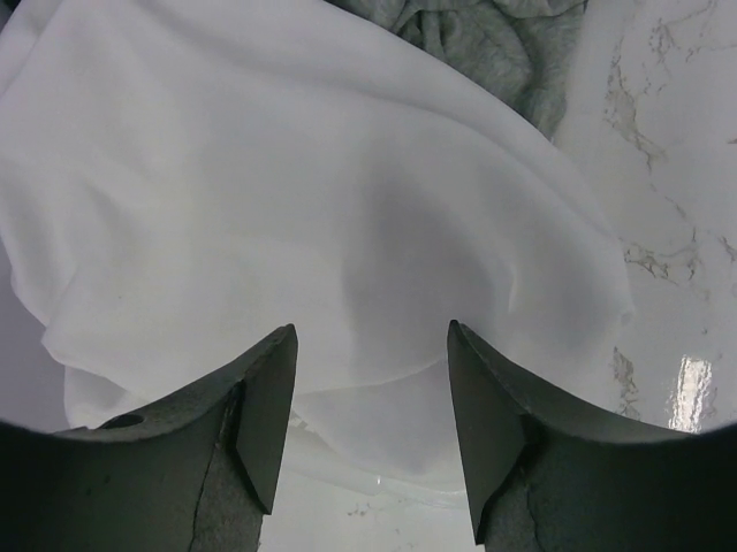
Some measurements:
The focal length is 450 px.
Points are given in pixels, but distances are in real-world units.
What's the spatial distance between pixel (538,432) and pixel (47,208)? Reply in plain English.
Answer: approx 24.4 cm
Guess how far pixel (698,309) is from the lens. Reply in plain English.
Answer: Pixel (698,309) sits about 25.6 cm away.
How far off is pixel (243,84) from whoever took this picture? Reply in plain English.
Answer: It's about 17.4 cm away.
